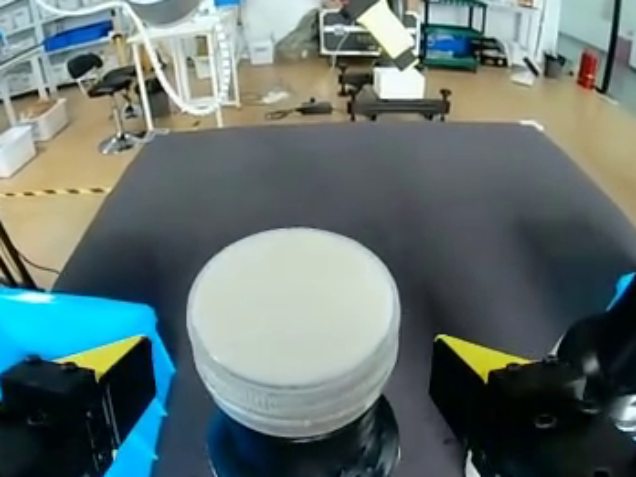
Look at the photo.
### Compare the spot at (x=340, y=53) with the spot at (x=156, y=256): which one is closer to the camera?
The spot at (x=156, y=256)

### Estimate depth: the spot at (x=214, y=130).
~0.59 metres

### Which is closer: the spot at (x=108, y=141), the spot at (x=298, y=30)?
The spot at (x=108, y=141)

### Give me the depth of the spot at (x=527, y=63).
~3.39 metres

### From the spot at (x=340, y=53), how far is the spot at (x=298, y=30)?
~0.71 metres

